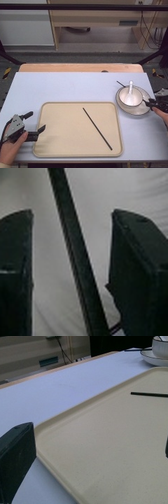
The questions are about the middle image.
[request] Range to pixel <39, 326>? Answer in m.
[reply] 0.115m
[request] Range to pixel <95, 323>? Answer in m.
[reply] 0.097m
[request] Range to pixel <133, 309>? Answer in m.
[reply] 0.089m
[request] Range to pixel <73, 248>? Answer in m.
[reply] 0.109m
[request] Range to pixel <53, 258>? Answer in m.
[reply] 0.148m
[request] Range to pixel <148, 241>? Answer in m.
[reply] 0.088m
